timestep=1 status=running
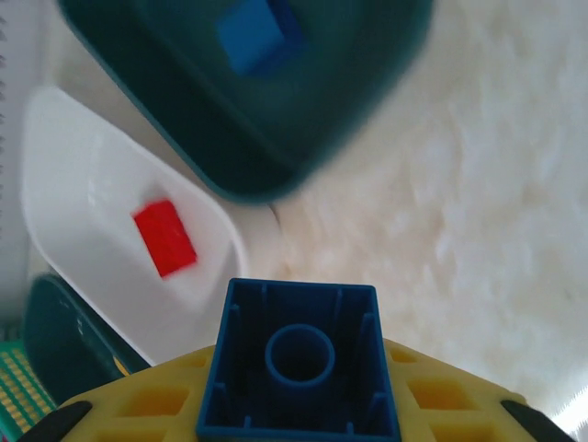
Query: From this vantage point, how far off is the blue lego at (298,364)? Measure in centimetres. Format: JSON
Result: {"answer_cm": 9.0}
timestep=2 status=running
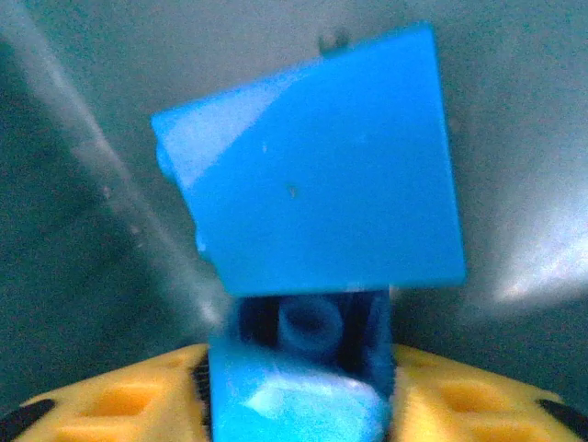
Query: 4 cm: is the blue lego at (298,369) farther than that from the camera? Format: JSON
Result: {"answer": true}
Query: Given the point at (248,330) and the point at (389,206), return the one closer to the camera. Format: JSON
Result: {"answer": "point at (389,206)"}
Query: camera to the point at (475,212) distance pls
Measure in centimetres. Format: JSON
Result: {"answer_cm": 7.5}
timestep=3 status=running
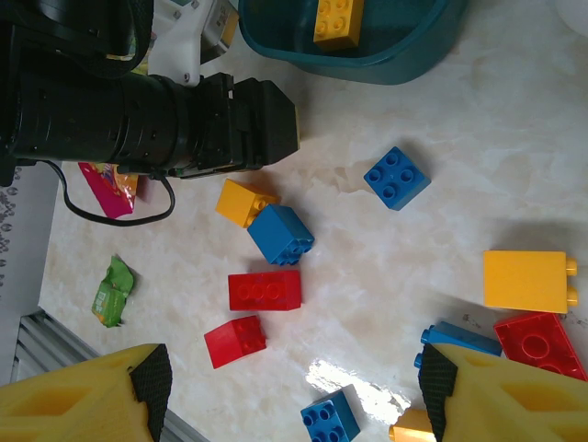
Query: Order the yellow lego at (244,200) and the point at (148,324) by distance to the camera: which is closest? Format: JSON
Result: {"answer": "yellow lego at (244,200)"}
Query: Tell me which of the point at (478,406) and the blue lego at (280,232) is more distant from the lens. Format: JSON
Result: {"answer": "blue lego at (280,232)"}
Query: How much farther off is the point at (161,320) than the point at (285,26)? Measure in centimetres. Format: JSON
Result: {"answer_cm": 10.2}
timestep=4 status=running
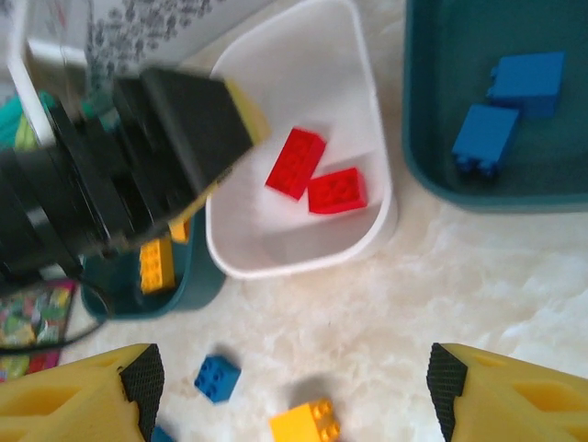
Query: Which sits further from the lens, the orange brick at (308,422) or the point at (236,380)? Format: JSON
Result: {"answer": "point at (236,380)"}
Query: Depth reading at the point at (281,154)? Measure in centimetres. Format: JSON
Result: {"answer_cm": 34.7}
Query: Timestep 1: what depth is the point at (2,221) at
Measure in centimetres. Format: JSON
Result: {"answer_cm": 43.9}
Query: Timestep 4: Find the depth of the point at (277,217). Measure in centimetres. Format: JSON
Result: {"answer_cm": 35.9}
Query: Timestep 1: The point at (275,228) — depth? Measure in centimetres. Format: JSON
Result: {"answer_cm": 27.0}
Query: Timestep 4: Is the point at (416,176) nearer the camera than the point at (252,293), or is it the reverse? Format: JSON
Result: {"answer": "point at (416,176)"}
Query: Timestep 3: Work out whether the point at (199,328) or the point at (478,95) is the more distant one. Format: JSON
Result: {"answer": "point at (199,328)"}
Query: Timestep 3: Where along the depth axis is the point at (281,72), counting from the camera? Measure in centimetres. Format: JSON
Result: {"answer_cm": 33.4}
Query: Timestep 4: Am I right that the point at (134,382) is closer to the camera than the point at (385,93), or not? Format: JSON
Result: {"answer": true}
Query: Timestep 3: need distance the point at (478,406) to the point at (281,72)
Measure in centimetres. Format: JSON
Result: {"answer_cm": 32.3}
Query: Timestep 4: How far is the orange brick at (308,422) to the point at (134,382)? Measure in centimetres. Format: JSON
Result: {"answer_cm": 22.1}
